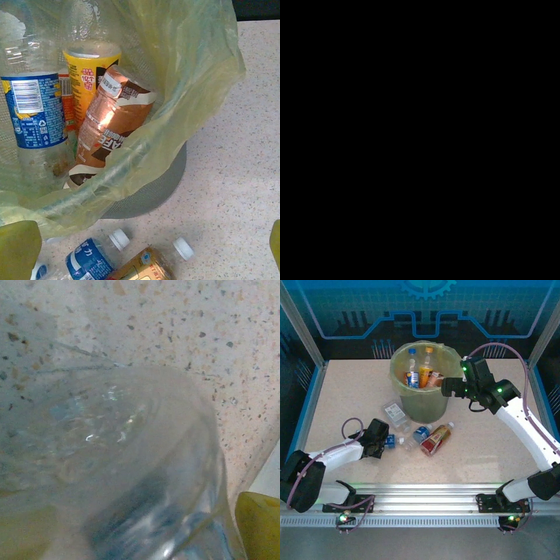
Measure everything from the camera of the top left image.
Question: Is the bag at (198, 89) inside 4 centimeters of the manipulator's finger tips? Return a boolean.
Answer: false

